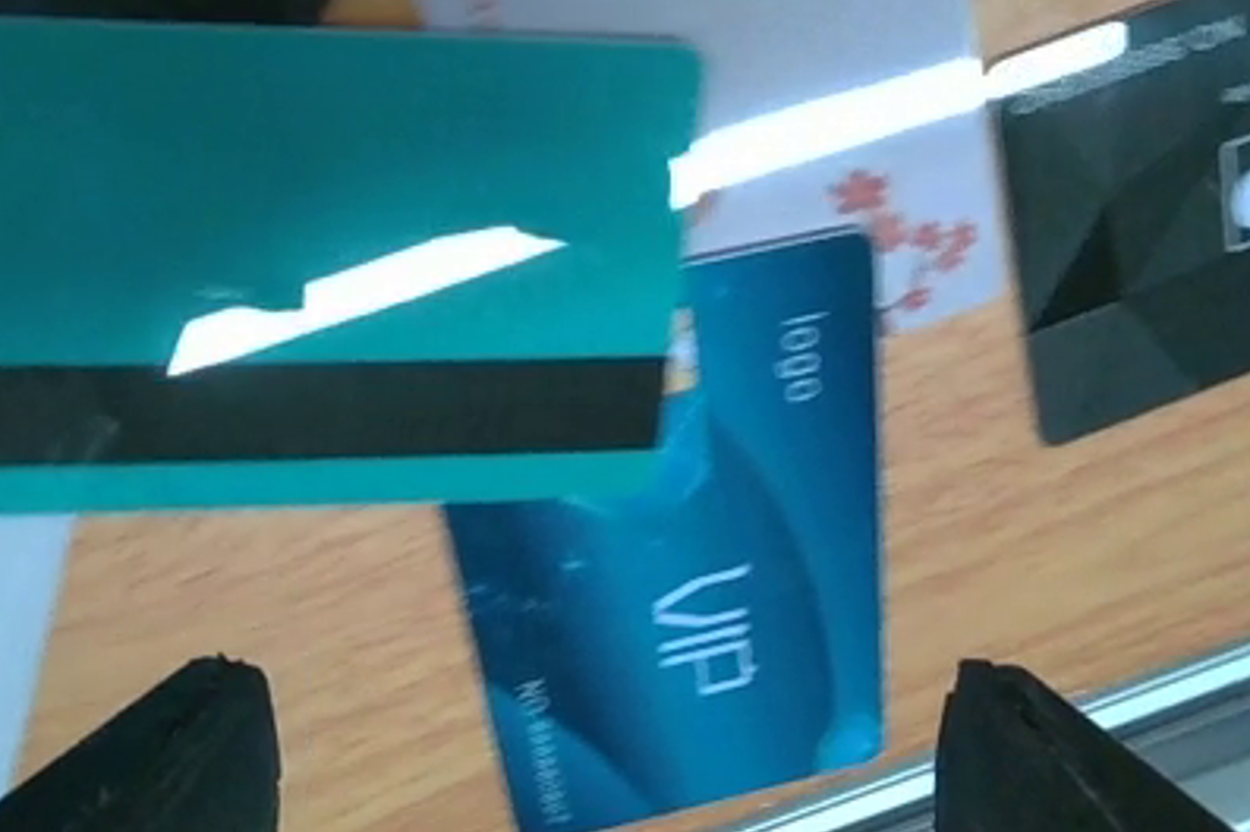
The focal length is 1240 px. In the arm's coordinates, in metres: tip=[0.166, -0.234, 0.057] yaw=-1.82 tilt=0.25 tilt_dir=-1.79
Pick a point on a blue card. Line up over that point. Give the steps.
Blue card: pixel (681, 631)
Going straight down, the gripper lands at: (504, 414)
Error right in the picture ≈ 0.021 m
Error up in the picture ≈ -0.036 m
Picture right, in the arm's axes = (cos(yaw), sin(yaw)) = (cos(-1.82), sin(-1.82)) = (-0.247, -0.969)
Picture up, in the arm's axes = (-sin(yaw), cos(yaw)) = (0.969, -0.247)
Move = error right * picture right + error up * picture up = 0.021 * (-0.247, -0.969) + (-0.036) * (0.969, -0.247) = (-0.040, -0.011) m
Goal = tip + move = (0.166, -0.234) + (-0.040, -0.011) = (0.126, -0.245) m
Distance to move = sqrt((-0.040)^2 + (-0.011)^2) = 0.041 m
Already lined up (within 0.02 m)? 0.041 >= 0.02, so no
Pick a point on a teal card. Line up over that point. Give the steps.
Teal card: pixel (149, 263)
Going straight down, the gripper lands at: (504, 414)
Error right in the picture ≈ -0.035 m
Error up in the picture ≈ 0.021 m
Picture right, in the arm's axes = (cos(yaw), sin(yaw)) = (cos(-1.82), sin(-1.82)) = (-0.247, -0.969)
Picture up, in the arm's axes = (-sin(yaw), cos(yaw)) = (0.969, -0.247)
Move = error right * picture right + error up * picture up = -0.035 * (-0.247, -0.969) + 0.021 * (0.969, -0.247) = (0.029, 0.029) m
Goal = tip + move = (0.166, -0.234) + (0.029, 0.029) = (0.195, -0.205) m
Distance to move = sqrt(0.029^2 + 0.029^2) = 0.041 m
Already lined up (within 0.02 m)? 0.041 >= 0.02, so no
